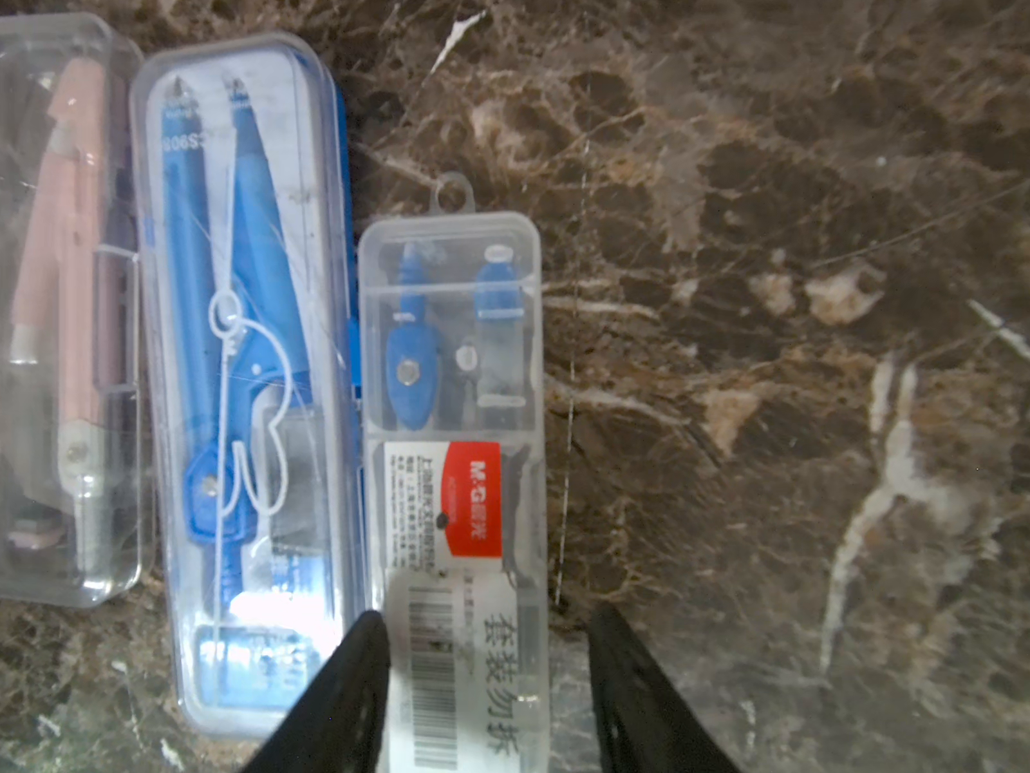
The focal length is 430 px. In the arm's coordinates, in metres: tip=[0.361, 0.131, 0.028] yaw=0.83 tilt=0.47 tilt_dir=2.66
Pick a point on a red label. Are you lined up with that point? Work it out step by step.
Red label: pixel (475, 500)
Spot straight below the gripper: (488, 630)
Gap right in the picture ≈ -0.002 m
Gap up in the picture ≈ 0.026 m
Picture right, in the arm's axes = (cos(yaw), sin(yaw)) = (cos(0.83), sin(0.83)) = (0.675, 0.738)
Picture up, in the arm's axes = (-sin(yaw), cos(yaw)) = (-0.738, 0.675)
Move = gap right × picture right + gap up × picture up = -0.002 × (0.675, 0.738) + 0.026 × (-0.738, 0.675) = (-0.021, 0.016) m
New position = tip + move = (0.361, 0.131) + (-0.021, 0.016) = (0.340, 0.147) m
Distance to move = √((-0.021)² + 0.016²) = 0.026 m
Lined up (within 0.02 m)? 0.026 ≥ 0.02, so no
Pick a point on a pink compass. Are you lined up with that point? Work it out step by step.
Pink compass: pixel (47, 306)
Spot straight below the gripper: (488, 630)
Gap right in the picture ≈ -0.119 m
Gap up in the picture ≈ 0.068 m
Picture right, in the arm's axes = (cos(yaw), sin(yaw)) = (cos(0.83), sin(0.83)) = (0.675, 0.738)
Picture up, in the arm's axes = (-sin(yaw), cos(yaw)) = (-0.738, 0.675)
Move = gap right × picture right + gap up × picture up = -0.119 × (0.675, 0.738) + 0.068 × (-0.738, 0.675) = (-0.131, -0.042) m
New position = tip + move = (0.361, 0.131) + (-0.131, -0.042) = (0.230, 0.089) m
Distance to move = √((-0.131)² + (-0.042)²) = 0.138 m
Lined up (within 0.02 m)? 0.138 ≥ 0.02, so no
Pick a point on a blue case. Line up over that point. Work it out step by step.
Blue case: pixel (246, 375)
Spot straight below the gripper: (488, 630)
Gap right in the picture ≈ -0.059 m
Gap up in the picture ≈ 0.052 m
Picture right, in the arm's axes = (cos(yaw), sin(yaw)) = (cos(0.83), sin(0.83)) = (0.675, 0.738)
Picture up, in the arm's axes = (-sin(yaw), cos(yaw)) = (-0.738, 0.675)
Move = gap right × picture right + gap up × picture up = -0.059 × (0.675, 0.738) + 0.052 × (-0.738, 0.675) = (-0.078, -0.008) m
New position = tip + move = (0.361, 0.131) + (-0.078, -0.008) = (0.283, 0.123) m
Distance to move = √((-0.078)² + (-0.008)²) = 0.078 m
Lined up before moving (within 0.02 m)? 0.078 ≥ 0.02, so no
